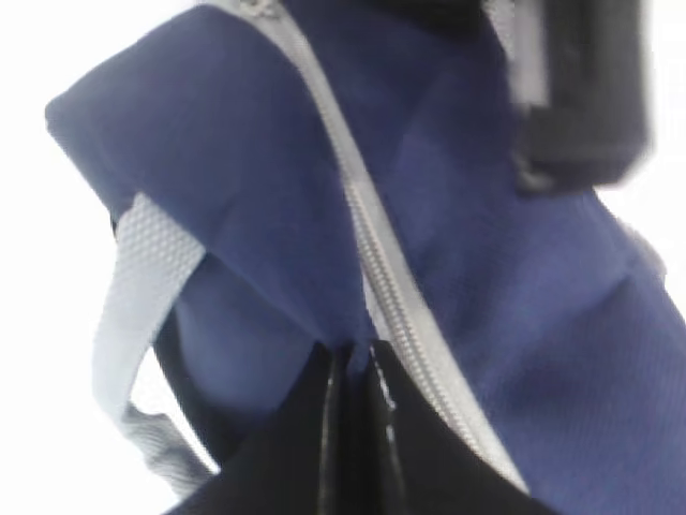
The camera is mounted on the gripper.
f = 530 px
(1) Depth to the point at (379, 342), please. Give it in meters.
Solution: 0.115
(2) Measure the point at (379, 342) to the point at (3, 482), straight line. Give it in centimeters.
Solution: 29.0
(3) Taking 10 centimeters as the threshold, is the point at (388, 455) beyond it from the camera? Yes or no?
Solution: no
